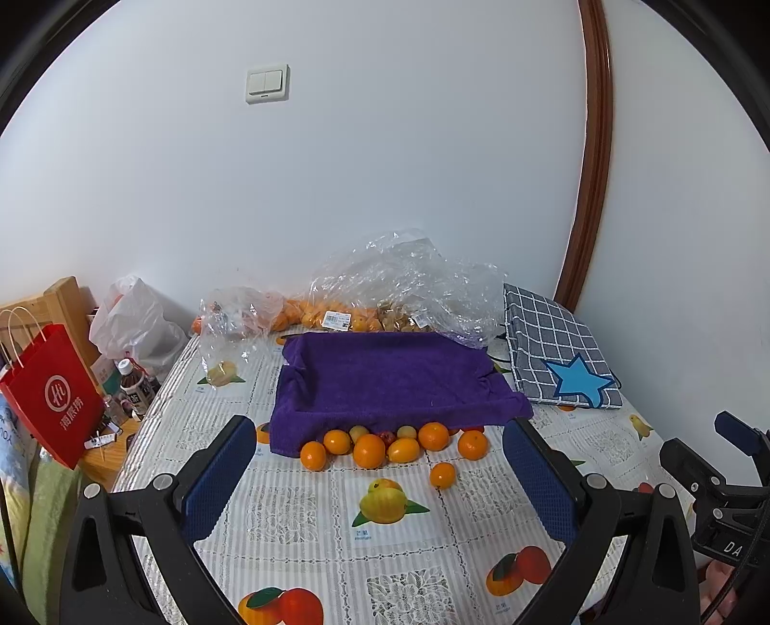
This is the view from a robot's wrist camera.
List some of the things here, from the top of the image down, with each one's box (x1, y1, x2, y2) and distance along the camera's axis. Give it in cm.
1. clear plastic bag: [302, 230, 507, 348]; 64.4 cm
2. clear plastic bag: [199, 287, 284, 386]; 50.9 cm
3. orange fruit: [270, 312, 289, 331]; 59.6 cm
4. purple towel: [270, 333, 532, 457]; 48.1 cm
5. orange fruit: [418, 422, 449, 451]; 36.2 cm
6. orange fruit: [256, 422, 270, 444]; 36.7 cm
7. orange fruit: [323, 429, 351, 455]; 34.4 cm
8. orange fruit: [458, 430, 488, 460]; 34.9 cm
9. orange fruit: [353, 434, 385, 469]; 32.6 cm
10. orange fruit: [387, 438, 420, 463]; 34.0 cm
11. orange fruit: [300, 441, 326, 471]; 32.1 cm
12. orange fruit: [429, 462, 456, 489]; 31.1 cm

